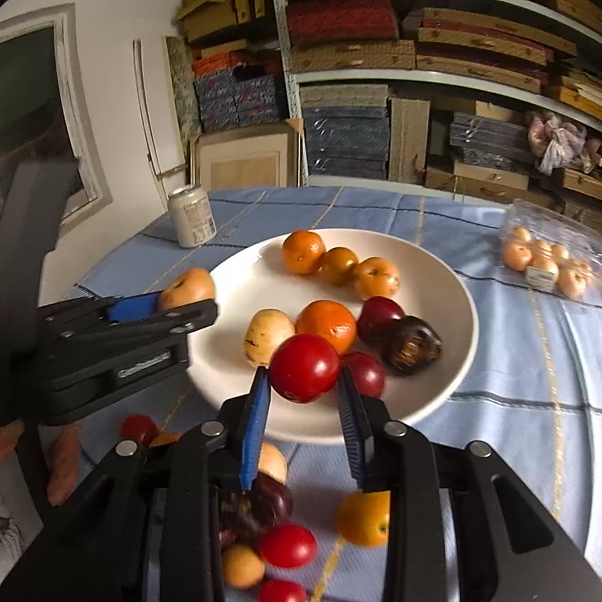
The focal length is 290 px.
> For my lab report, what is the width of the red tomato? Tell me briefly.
The real width of the red tomato is roughly 0.03 m.
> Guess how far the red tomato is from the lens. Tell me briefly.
The depth of the red tomato is 0.11 m.
